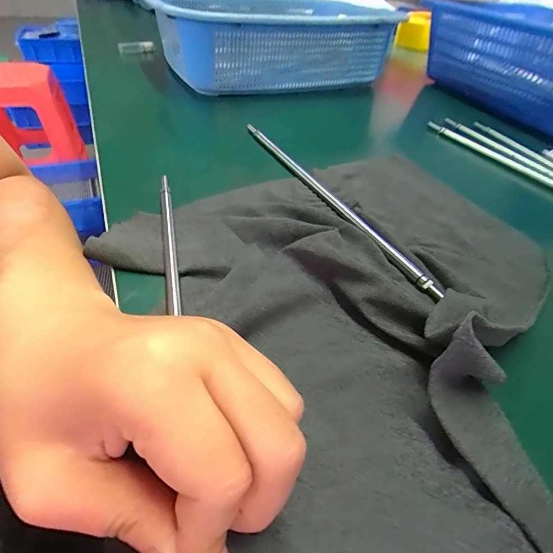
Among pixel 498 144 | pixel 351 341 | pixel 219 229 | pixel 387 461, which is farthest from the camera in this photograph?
pixel 498 144

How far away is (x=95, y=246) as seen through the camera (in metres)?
0.21

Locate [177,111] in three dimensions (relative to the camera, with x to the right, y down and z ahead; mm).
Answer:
(-141, -234, 508)

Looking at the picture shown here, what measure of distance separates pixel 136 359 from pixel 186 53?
0.43 m

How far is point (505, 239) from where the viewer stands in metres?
0.26

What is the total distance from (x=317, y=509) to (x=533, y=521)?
7.5cm

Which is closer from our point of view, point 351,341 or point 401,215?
point 351,341

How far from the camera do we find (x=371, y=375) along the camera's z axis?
0.17 m

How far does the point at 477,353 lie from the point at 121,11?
42.97 inches

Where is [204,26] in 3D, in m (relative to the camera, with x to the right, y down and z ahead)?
(-0.077, -0.266, 0.379)

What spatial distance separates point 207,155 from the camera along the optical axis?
18.31 inches

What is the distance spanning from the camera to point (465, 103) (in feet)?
1.63

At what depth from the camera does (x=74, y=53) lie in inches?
60.42

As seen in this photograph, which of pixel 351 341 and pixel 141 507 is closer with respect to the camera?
pixel 141 507

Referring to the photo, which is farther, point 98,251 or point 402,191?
point 402,191

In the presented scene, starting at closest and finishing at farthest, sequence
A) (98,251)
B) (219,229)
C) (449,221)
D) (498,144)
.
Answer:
(98,251)
(219,229)
(449,221)
(498,144)

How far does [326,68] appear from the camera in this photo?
0.49 m

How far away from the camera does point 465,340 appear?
0.437ft

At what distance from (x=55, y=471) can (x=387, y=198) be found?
10.39 inches

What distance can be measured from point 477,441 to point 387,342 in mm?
58

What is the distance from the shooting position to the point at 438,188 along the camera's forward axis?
0.30 meters

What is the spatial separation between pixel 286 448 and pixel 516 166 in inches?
15.31

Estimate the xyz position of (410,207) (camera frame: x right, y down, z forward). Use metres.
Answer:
(0.104, -0.053, 0.277)
